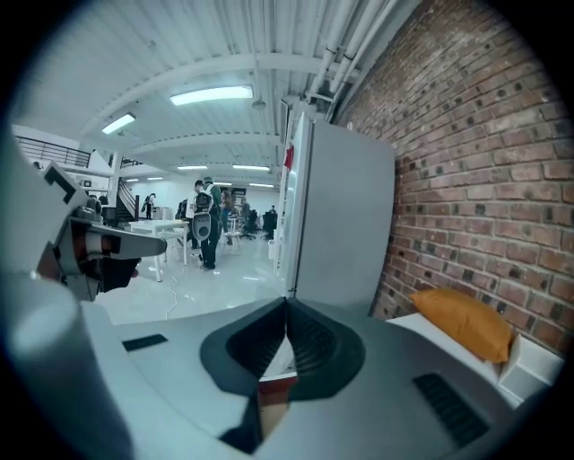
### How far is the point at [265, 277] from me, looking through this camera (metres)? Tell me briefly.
The estimated depth of the point at [265, 277] from the camera is 2.14 metres.

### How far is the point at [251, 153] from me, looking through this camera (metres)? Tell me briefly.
The estimated depth of the point at [251, 153] from the camera is 3.39 metres.

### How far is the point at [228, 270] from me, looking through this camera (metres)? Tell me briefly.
The estimated depth of the point at [228, 270] from the camera is 2.16 metres.

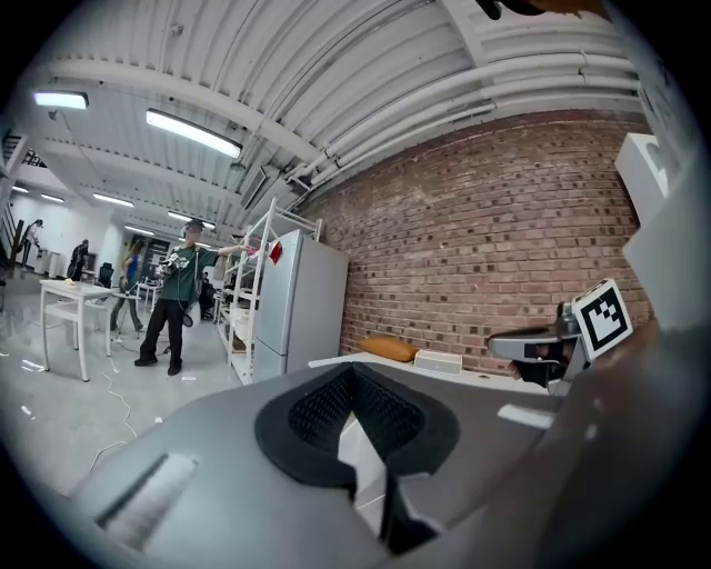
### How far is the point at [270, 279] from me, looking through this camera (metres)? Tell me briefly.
The estimated depth of the point at [270, 279] from the camera is 1.23 metres.

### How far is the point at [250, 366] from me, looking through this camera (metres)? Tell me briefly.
The estimated depth of the point at [250, 366] from the camera is 1.28 metres.

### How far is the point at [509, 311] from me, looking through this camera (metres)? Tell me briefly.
The estimated depth of the point at [509, 311] from the camera is 0.71 metres.

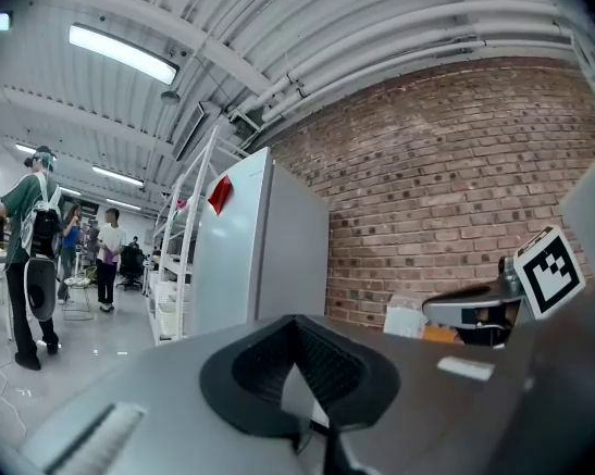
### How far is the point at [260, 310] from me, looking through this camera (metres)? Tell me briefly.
The estimated depth of the point at [260, 310] from the camera is 0.50 metres.

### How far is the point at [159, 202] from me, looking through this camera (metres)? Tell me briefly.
The estimated depth of the point at [159, 202] from the camera is 4.06 metres.

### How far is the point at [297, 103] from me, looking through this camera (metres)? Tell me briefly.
The estimated depth of the point at [297, 103] from the camera is 1.23 metres.

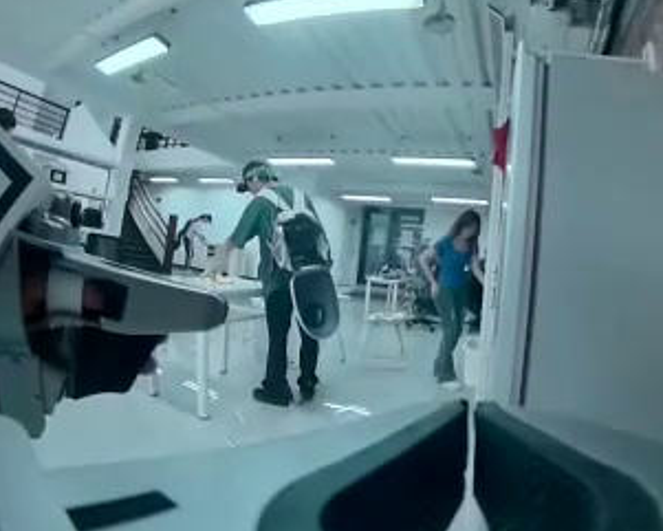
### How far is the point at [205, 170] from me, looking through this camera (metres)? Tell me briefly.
The estimated depth of the point at [205, 170] from the camera is 5.30 metres.

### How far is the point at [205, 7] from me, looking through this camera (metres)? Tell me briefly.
The estimated depth of the point at [205, 7] from the camera is 2.53 metres.

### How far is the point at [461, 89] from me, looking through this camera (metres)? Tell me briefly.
The estimated depth of the point at [461, 89] from the camera is 2.92 metres.

